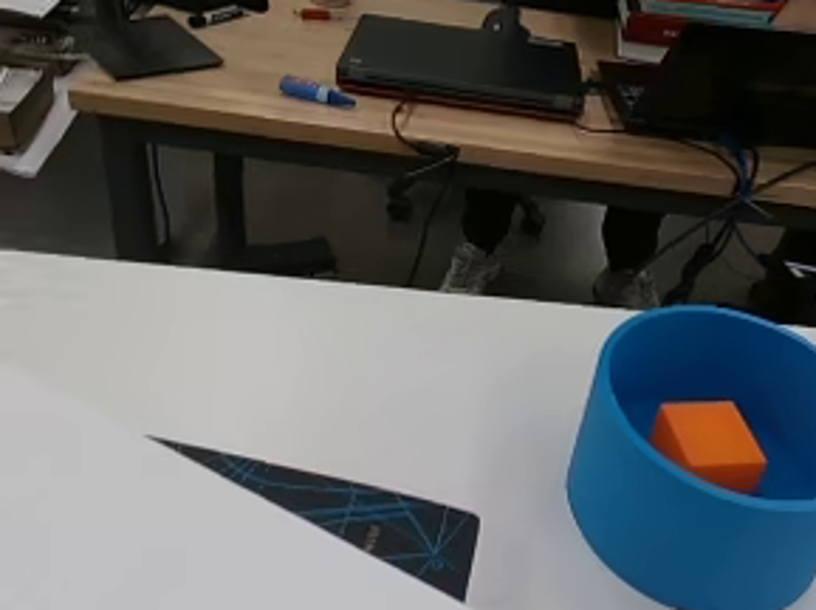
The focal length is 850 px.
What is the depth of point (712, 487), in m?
0.450
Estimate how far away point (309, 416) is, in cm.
59.1
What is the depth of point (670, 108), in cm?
122.4
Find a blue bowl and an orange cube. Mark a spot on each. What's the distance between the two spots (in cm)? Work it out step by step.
Blue bowl: pixel (698, 526), depth ≈ 46.2 cm
Orange cube: pixel (712, 444), depth ≈ 52.6 cm
Offset in the image plane ≈ 4.2 cm
Depth offset = 52.6 − 46.2 = 6.4 cm
Total distance = √(offset in the image plane² + depth offset²) = √(4.2² + 6.4²) = 7.7 cm
